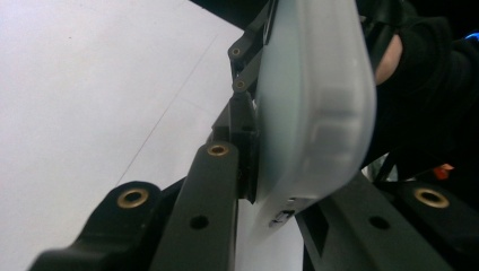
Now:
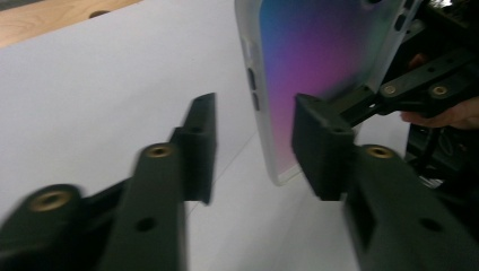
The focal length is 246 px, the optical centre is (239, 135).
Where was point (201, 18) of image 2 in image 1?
out of view
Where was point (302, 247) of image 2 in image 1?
hidden
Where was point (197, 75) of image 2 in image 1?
[77, 57]
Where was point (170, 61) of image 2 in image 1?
[33, 40]
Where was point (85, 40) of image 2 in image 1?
out of view
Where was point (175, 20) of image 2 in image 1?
out of view
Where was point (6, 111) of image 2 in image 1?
out of view
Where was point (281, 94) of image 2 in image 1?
moved
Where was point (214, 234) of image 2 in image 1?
hidden
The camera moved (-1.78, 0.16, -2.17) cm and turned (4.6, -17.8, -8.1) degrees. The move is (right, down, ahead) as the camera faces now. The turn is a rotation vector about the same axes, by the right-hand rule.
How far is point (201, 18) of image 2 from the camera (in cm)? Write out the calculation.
In image 1: out of view, so can't triangulate
Depth ≈ 44.2 cm
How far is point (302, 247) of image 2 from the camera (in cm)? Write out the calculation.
In image 1: hidden, so can't triangulate
Depth ≈ 24.8 cm
